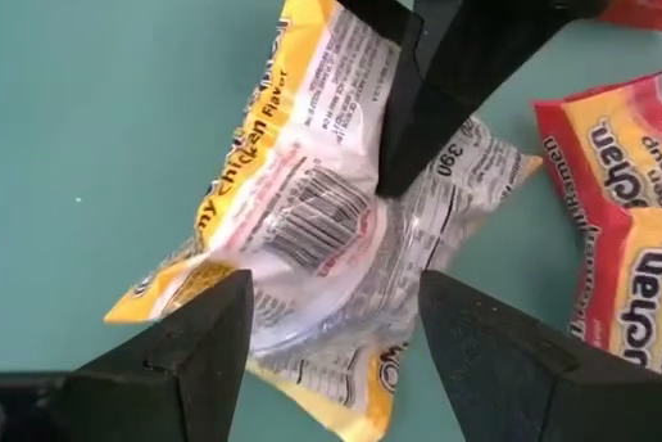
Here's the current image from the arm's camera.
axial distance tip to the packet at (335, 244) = 0.025 m
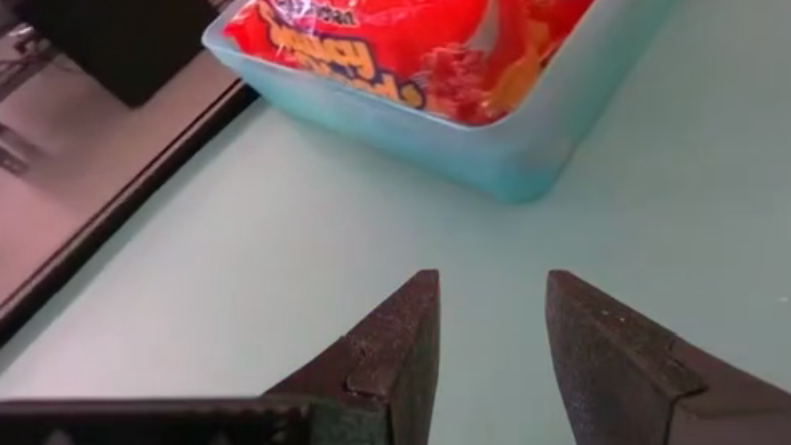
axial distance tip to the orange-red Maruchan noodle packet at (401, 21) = 0.130 m
